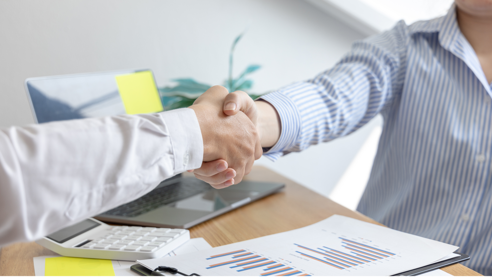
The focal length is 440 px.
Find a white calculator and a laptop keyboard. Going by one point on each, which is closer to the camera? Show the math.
White calculator: pixel (114, 241), depth ≈ 54.7 cm
Laptop keyboard: pixel (160, 198), depth ≈ 71.8 cm
Depths: 54.7 < 71.8
Closer: white calculator
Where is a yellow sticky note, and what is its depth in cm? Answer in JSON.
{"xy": [139, 93], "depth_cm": 80.4}
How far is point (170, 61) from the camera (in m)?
0.996
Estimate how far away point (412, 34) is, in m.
0.852
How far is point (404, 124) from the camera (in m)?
0.839
